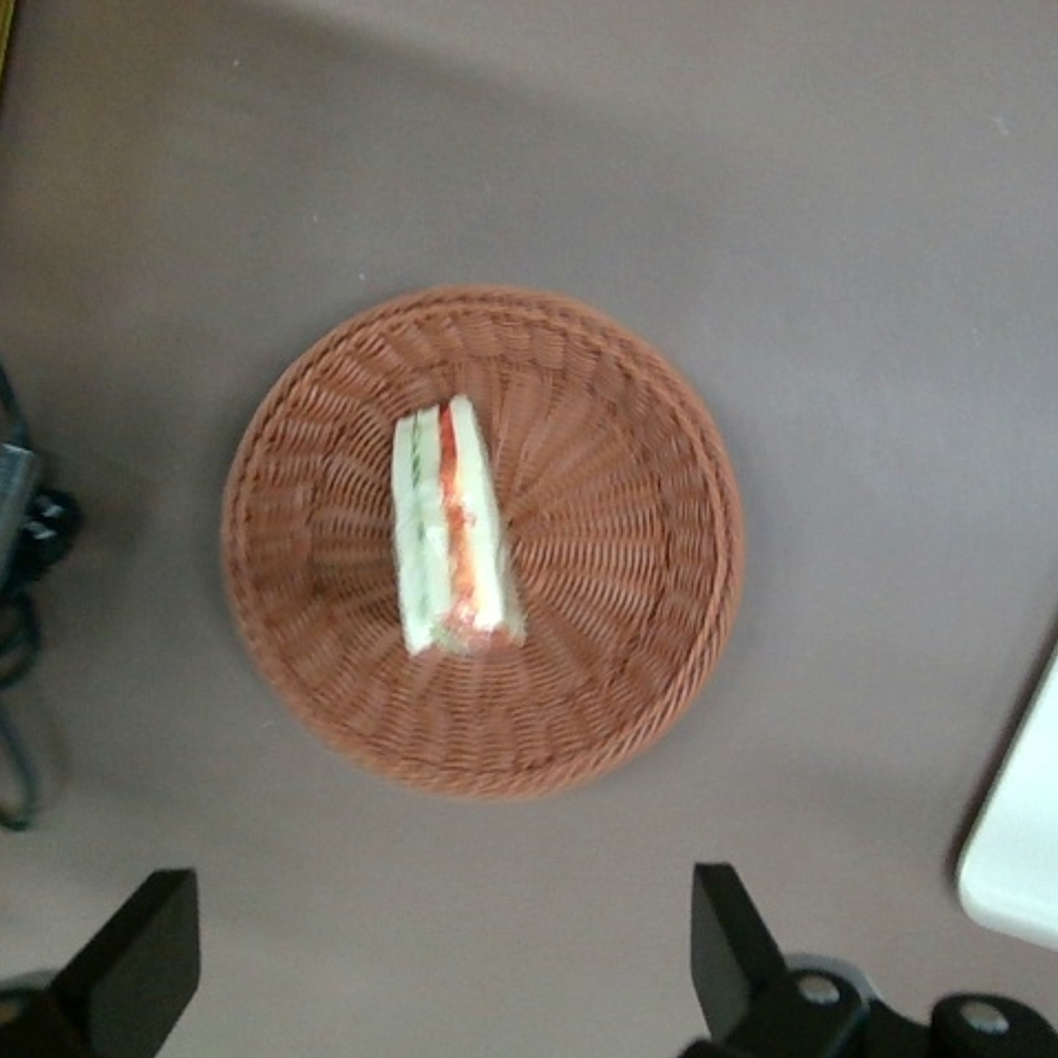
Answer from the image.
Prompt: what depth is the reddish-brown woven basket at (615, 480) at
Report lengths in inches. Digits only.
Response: 20

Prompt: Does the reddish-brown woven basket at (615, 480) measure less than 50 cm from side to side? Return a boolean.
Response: true

